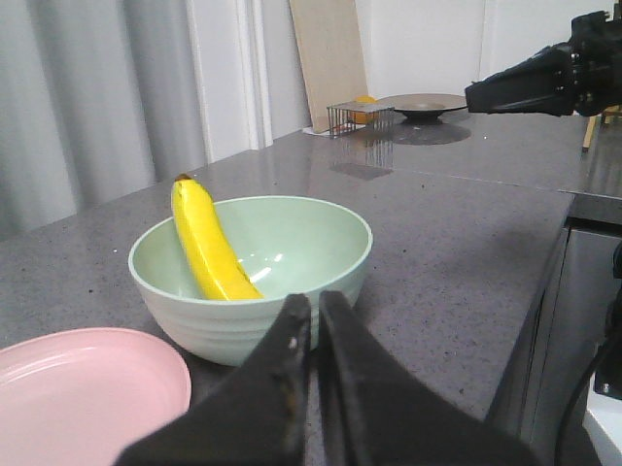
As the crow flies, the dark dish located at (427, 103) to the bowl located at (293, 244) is 35.2 in.
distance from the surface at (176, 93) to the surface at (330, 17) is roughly 19.0 in
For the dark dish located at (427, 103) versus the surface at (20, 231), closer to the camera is the surface at (20, 231).
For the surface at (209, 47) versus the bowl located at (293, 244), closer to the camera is the bowl located at (293, 244).
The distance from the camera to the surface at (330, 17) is 45.1 in.
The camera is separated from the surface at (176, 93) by 33.4 in.
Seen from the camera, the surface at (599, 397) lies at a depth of 18.2 in.
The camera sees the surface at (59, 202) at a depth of 28.4 in.
